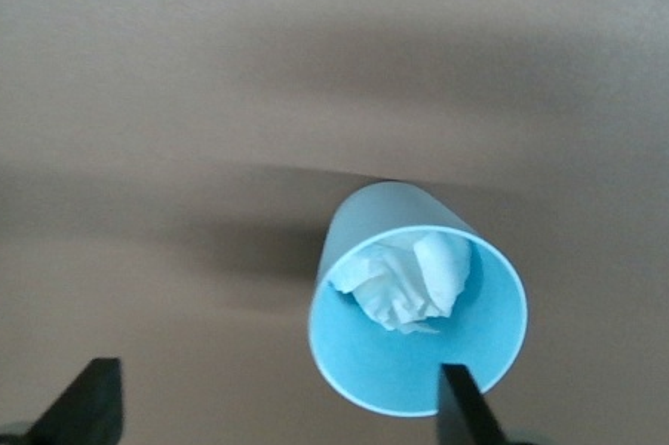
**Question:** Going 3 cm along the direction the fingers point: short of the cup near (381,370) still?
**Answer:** yes

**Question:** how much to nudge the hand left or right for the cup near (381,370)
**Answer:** From here, 3.7 cm right.

